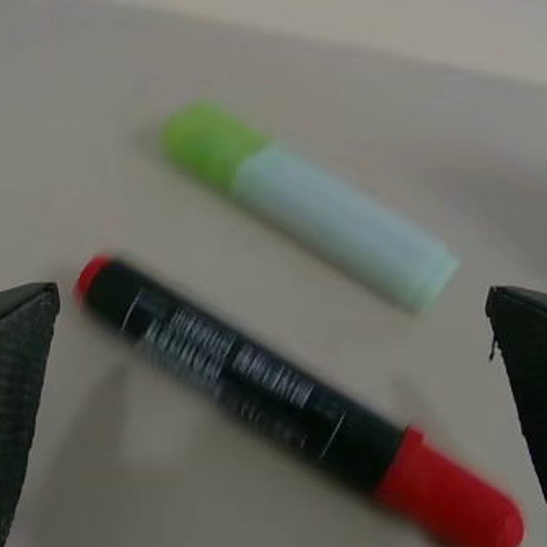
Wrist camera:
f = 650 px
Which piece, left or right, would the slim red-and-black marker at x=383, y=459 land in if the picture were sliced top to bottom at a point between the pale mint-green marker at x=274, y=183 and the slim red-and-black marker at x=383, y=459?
Right

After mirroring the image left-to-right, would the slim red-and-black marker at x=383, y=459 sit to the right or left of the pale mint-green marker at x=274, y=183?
Left

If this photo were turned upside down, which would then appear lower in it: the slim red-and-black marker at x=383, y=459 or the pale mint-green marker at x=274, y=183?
The pale mint-green marker

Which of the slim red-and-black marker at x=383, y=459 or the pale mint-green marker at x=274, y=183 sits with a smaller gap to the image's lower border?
The slim red-and-black marker

